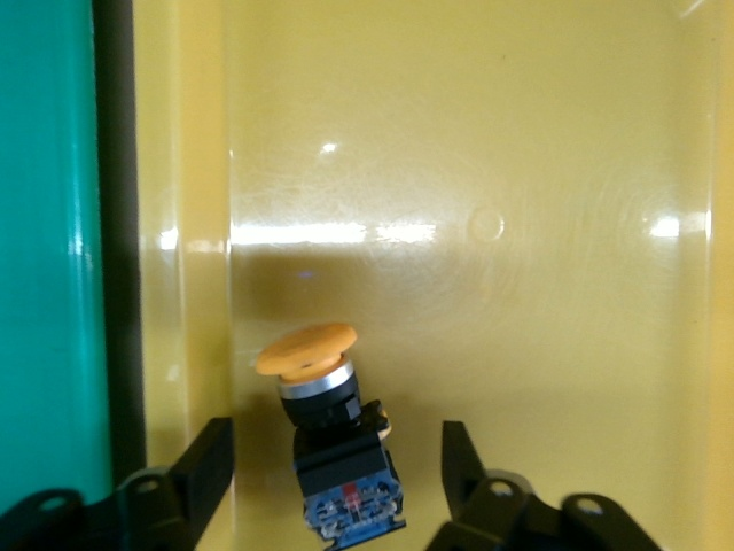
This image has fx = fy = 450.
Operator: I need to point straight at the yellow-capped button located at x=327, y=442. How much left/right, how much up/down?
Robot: left by 0.005 m and down by 0.001 m
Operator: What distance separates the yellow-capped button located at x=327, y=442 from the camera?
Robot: 0.163 m
